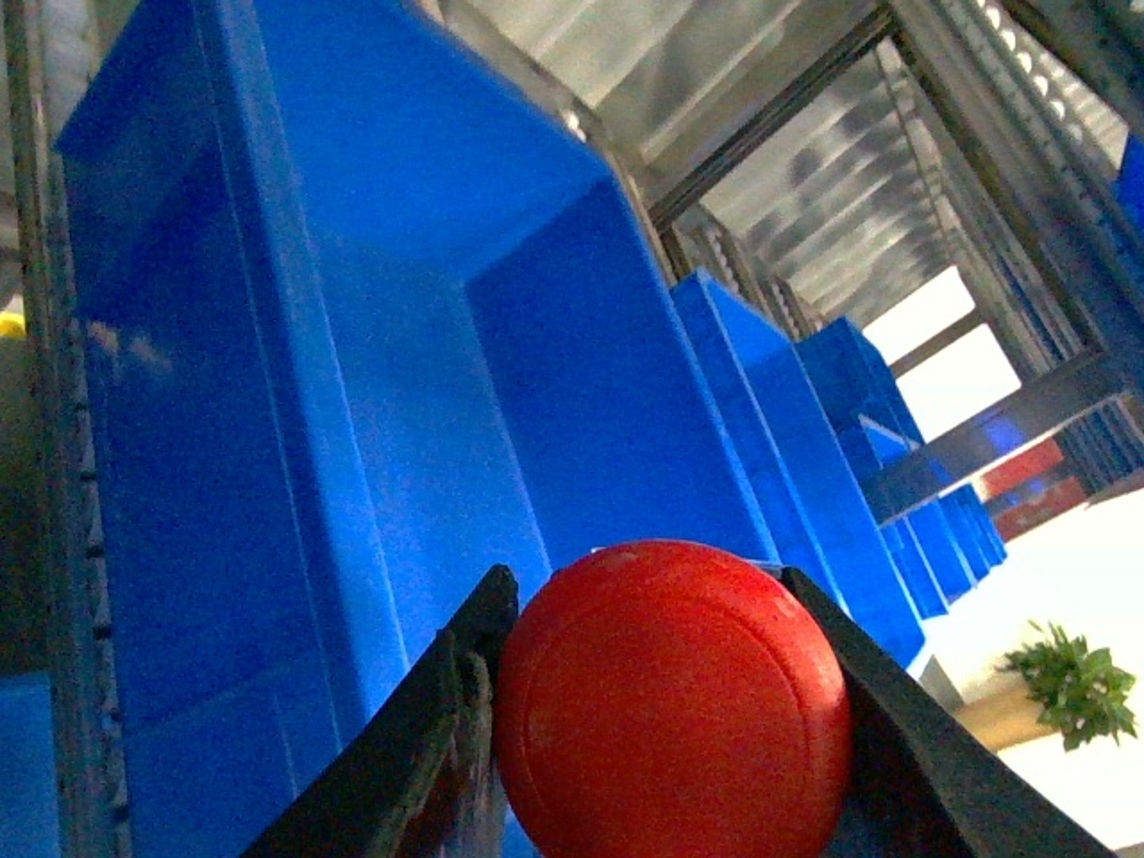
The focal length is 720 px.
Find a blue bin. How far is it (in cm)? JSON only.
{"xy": [390, 361], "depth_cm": 50.2}
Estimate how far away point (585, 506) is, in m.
0.538
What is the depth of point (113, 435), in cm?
30.9
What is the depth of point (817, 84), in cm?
110.4
